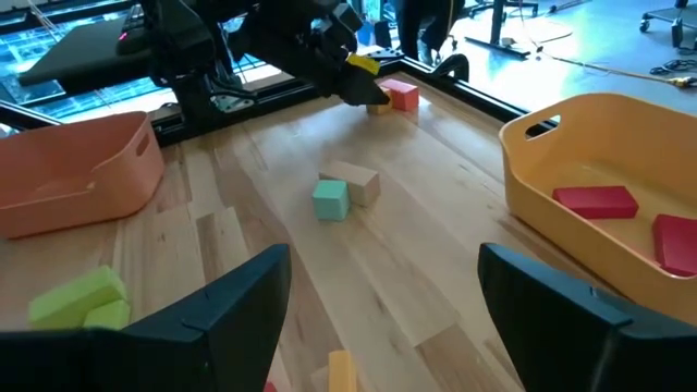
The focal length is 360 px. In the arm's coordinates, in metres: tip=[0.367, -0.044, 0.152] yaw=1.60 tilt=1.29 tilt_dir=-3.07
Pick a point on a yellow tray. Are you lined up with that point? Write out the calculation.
Yellow tray: at (621, 142)
Where the gripper would land if lowered straight down: below the picture
Error right in the picture: about 0.232 m
Error up in the picture: about 0.227 m
Picture right, in the arm's axes = (cos(yaw), sin(yaw)) = (cos(1.60), sin(1.60)) = (-0.029, 1.000)
Picture up, in the arm's axes = (-sin(yaw), cos(yaw)) = (-1.000, -0.029)
Move = error right * picture right + error up * picture up = 0.232 * (-0.029, 1.000) + 0.227 * (-1.000, -0.029) = (-0.234, 0.225) m
New position = tip + move = (0.367, -0.044) + (-0.234, 0.225) = (0.133, 0.181) m
Length of the move = sqrt((-0.234)^2 + 0.225^2) = 0.325 m
Lined up (within 0.02 m)? 0.325 >= 0.02, so no
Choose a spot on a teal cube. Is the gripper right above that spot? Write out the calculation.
Teal cube: at (330, 196)
Where the gripper would land if lowered straight down: below the picture
Error right in the picture: about -0.054 m
Error up in the picture: about 0.205 m
Picture right, in the arm's axes = (cos(yaw), sin(yaw)) = (cos(1.60), sin(1.60)) = (-0.029, 1.000)
Picture up, in the arm's axes = (-sin(yaw), cos(yaw)) = (-1.000, -0.029)
Move = error right * picture right + error up * picture up = -0.054 * (-0.029, 1.000) + 0.205 * (-1.000, -0.029) = (-0.203, -0.060) m
New position = tip + move = (0.367, -0.044) + (-0.203, -0.060) = (0.164, -0.104) m
Length of the move = sqrt((-0.203)^2 + (-0.060)^2) = 0.212 m
Lined up (within 0.02 m)? 0.212 >= 0.02, so no
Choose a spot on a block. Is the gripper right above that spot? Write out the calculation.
Block: at (596, 201)
Where the gripper would land if lowered straight down: below the picture
Error right in the picture: about 0.185 m
Error up in the picture: about 0.173 m
Picture right, in the arm's axes = (cos(yaw), sin(yaw)) = (cos(1.60), sin(1.60)) = (-0.029, 1.000)
Picture up, in the arm's axes = (-sin(yaw), cos(yaw)) = (-1.000, -0.029)
Move = error right * picture right + error up * picture up = 0.185 * (-0.029, 1.000) + 0.173 * (-1.000, -0.029) = (-0.178, 0.180) m
New position = tip + move = (0.367, -0.044) + (-0.178, 0.180) = (0.189, 0.136) m
Length of the move = sqrt((-0.178)^2 + 0.180^2) = 0.253 m
Lined up (within 0.02 m)? 0.253 >= 0.02, so no
